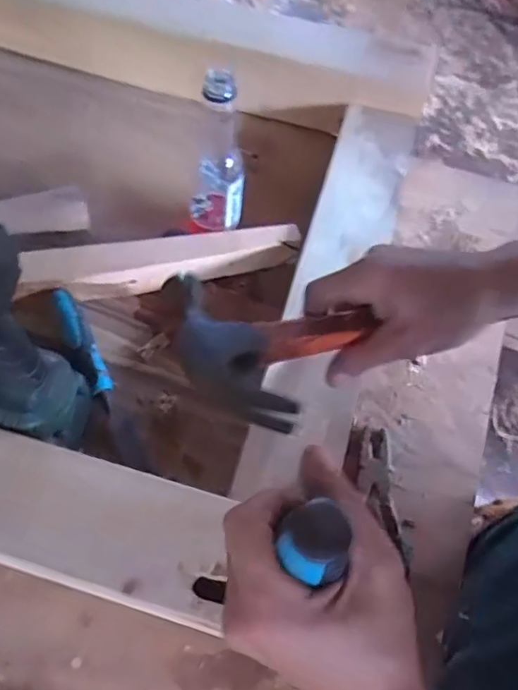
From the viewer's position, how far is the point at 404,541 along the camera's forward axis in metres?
0.507

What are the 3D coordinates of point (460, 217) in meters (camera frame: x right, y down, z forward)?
(0.252, -0.157, 0.740)

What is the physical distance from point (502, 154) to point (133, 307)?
196.5cm

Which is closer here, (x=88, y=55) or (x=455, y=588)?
(x=455, y=588)

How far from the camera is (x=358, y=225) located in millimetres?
678

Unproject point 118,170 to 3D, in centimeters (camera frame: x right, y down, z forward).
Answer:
(-18.5, -22.6, 75.3)

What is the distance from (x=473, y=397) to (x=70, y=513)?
420mm

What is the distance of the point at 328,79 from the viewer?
2.469ft

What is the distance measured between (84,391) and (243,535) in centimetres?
30.9

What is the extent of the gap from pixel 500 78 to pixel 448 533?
2460mm

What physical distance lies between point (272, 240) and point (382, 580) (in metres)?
0.452

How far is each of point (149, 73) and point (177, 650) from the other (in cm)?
73.7

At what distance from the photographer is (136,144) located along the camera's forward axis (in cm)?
77.8

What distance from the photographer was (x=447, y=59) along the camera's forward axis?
8.103ft

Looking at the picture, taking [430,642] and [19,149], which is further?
[19,149]

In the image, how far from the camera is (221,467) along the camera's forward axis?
0.515 metres

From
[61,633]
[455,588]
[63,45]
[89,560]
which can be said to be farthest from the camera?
[63,45]

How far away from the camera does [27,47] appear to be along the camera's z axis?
83.0cm

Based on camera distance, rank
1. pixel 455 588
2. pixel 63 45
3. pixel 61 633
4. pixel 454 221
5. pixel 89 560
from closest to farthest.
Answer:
pixel 89 560
pixel 61 633
pixel 455 588
pixel 454 221
pixel 63 45

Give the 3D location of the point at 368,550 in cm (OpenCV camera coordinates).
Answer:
(4.7, 9.0, 24.1)

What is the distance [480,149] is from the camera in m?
2.210

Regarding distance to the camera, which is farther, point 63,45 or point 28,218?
point 63,45

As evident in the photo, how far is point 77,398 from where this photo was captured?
494 mm
